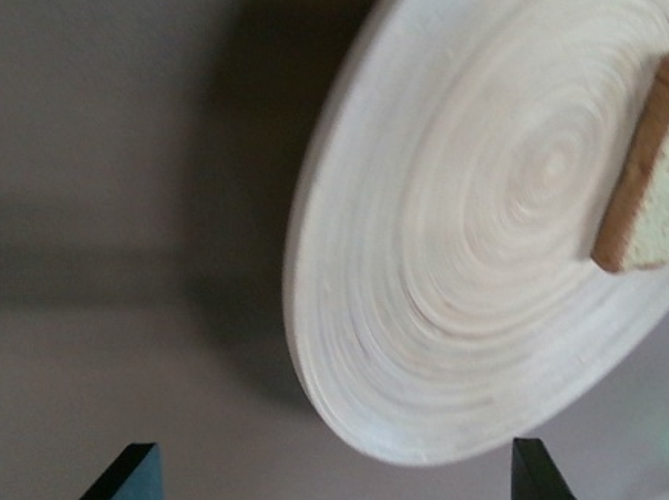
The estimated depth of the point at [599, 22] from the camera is 0.232 m.
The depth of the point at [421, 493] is 0.411 m.
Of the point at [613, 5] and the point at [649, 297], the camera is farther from the point at [649, 297].
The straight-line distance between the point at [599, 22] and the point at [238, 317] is 0.190 m.
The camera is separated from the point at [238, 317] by 0.240 m.
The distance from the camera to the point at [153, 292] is 0.213 m.
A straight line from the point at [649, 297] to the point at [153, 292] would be 0.294 m long.
